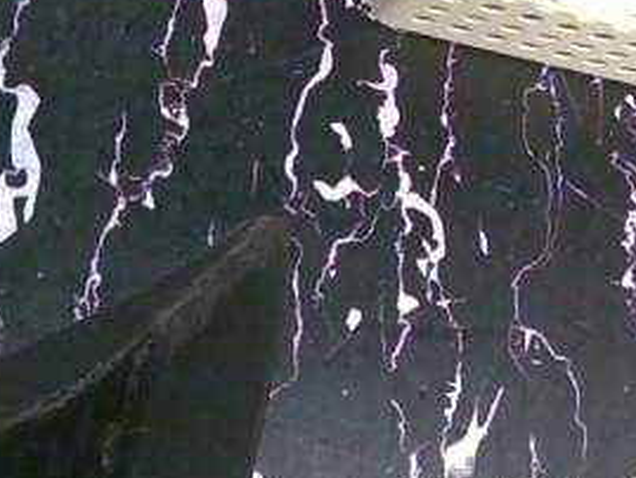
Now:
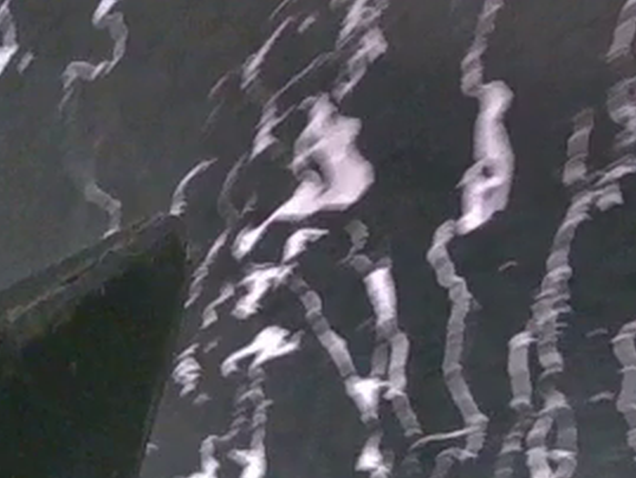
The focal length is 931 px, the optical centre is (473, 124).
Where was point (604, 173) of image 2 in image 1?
[137, 179]
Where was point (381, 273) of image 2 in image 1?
out of view
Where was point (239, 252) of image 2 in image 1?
out of view
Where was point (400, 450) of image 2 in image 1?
out of view
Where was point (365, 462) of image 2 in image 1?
out of view
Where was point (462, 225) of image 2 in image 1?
out of view
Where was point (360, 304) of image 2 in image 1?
out of view
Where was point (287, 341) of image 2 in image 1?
out of view
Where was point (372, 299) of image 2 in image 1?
out of view
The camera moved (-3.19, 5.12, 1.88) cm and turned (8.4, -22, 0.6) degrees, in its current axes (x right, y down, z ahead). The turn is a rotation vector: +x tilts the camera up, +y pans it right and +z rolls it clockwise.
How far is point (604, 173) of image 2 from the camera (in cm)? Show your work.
Match in image 1: (137, 179)
Lens distortion: small
Corrected for the turn = (137, 179) rotated by (-8.4, 22, -0.6) degrees = (507, 314)
Parallax in y = 314 - 173 = 141 px
Pixels from centre = 314 - 124 = 190 px
Depth = (focal length * move down - pixels from centre * move ahead) / parallax = (931 * 5.12 - 190 * 1.88) / 141 = (4766.72 - 357.2) / 141 = 4409.52 / 141 = 31.3 cm
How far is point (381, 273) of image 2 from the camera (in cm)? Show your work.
Match in image 1: out of view, so can't triangulate
Depth by eye: about 30.2 cm
